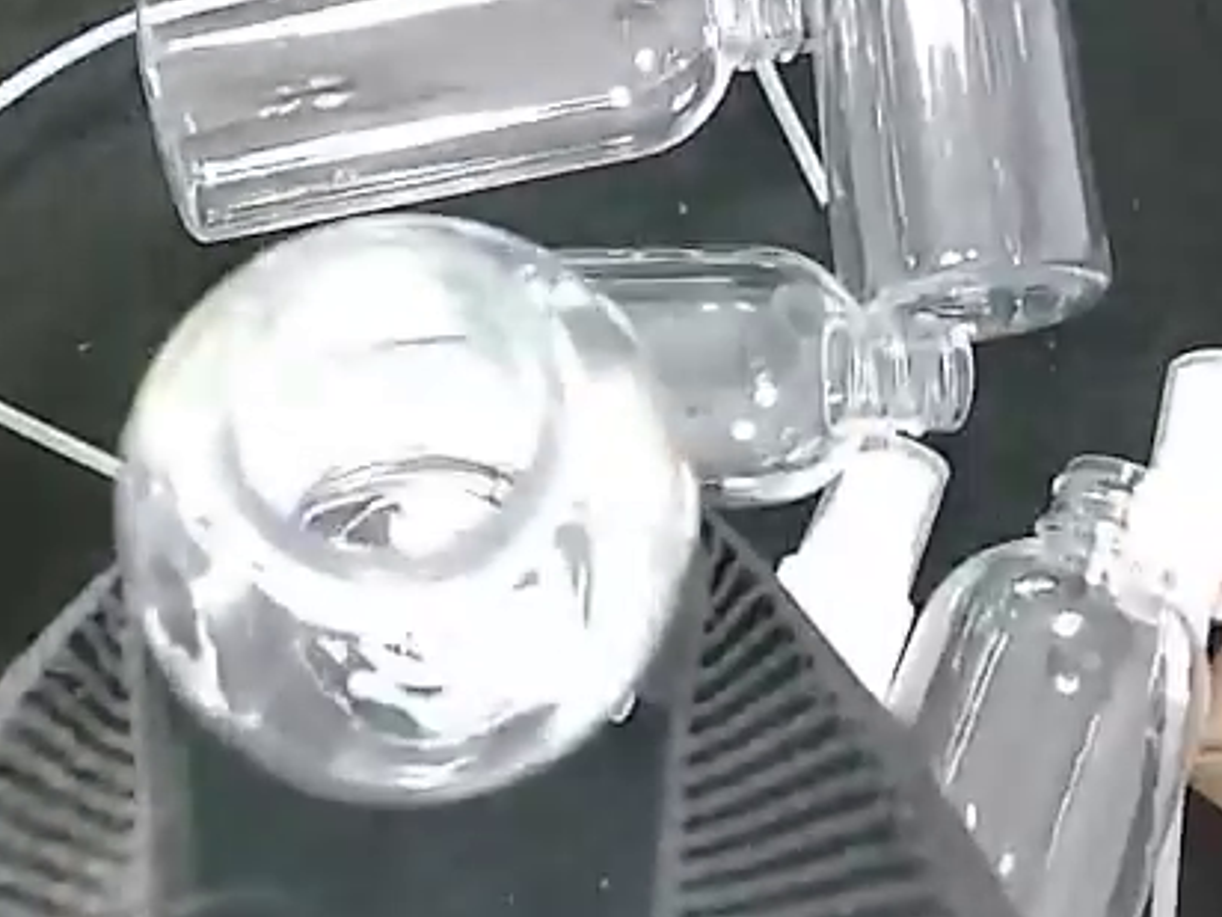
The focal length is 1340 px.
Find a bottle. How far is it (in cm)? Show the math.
Position in the image: (965, 215)
Opposite edges: (822, 40), (1062, 0)
Size in pixels = sqrt((1062 - 822)**2 + (40 - 0)**2) = 243 px
Real size ~ 3.9 cm
Distance from the camera = focal length * real size / size in pixels = 1340 * 3.9 / 243 = 21.5 cm
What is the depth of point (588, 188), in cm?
24.1
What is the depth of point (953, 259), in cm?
21.1
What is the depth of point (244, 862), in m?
0.217
